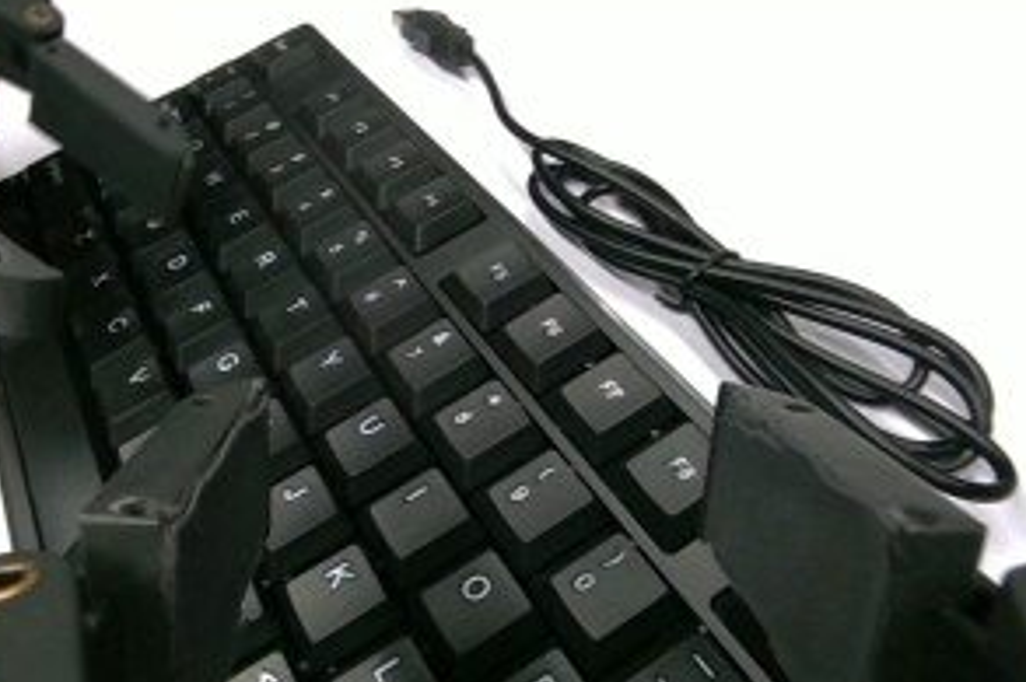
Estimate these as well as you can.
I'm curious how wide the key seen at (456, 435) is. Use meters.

0.017 m

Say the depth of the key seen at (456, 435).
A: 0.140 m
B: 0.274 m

A

